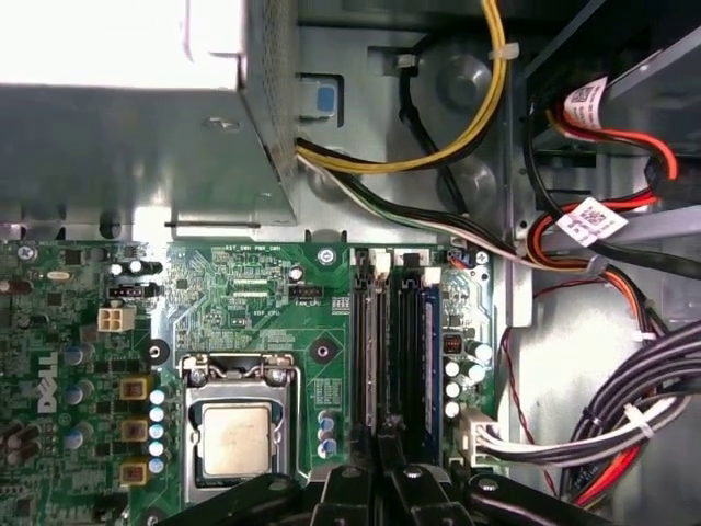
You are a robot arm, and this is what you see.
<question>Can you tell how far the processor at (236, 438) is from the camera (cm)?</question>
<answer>~19.0 centimeters.</answer>
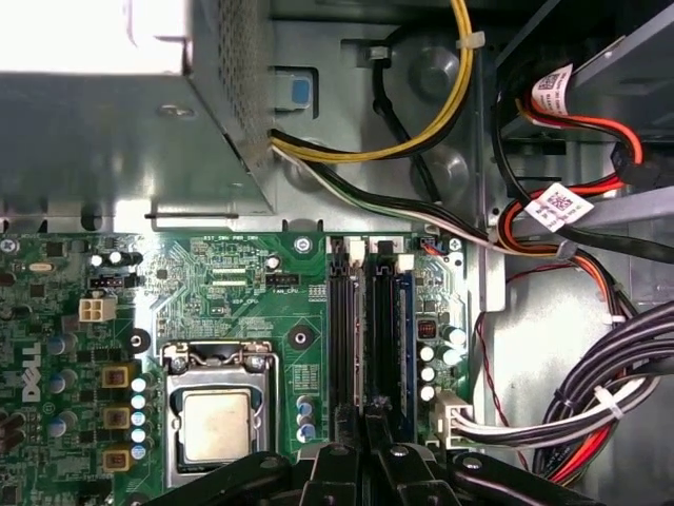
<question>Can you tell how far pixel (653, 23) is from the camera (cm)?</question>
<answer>~11.5 centimeters.</answer>
